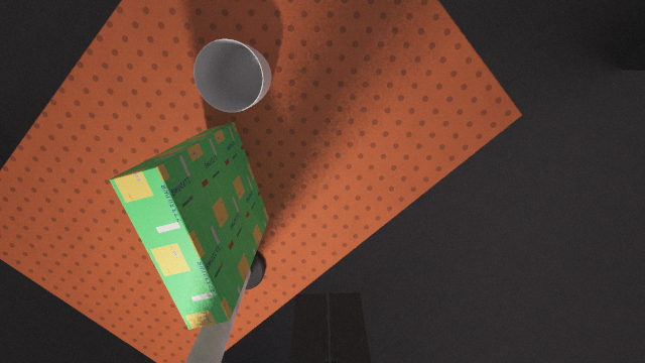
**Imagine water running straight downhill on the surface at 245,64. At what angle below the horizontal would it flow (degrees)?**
About 0 deg

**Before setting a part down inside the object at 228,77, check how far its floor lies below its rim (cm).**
About 8.7 centimeters

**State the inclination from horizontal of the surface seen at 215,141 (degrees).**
About 90 deg

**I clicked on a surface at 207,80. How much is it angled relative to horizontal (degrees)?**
About 88 deg

